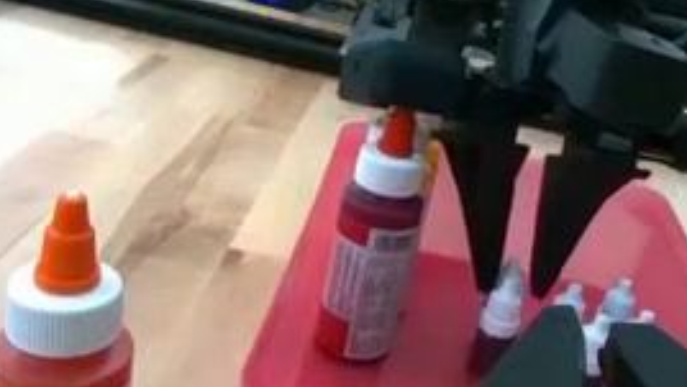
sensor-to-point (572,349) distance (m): 0.086
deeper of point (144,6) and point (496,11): point (144,6)
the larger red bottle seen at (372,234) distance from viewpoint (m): 0.358
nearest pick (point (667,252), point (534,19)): point (534,19)
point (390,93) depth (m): 0.334
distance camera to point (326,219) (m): 0.407
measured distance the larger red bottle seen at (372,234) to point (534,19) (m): 0.113
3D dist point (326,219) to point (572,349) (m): 0.322
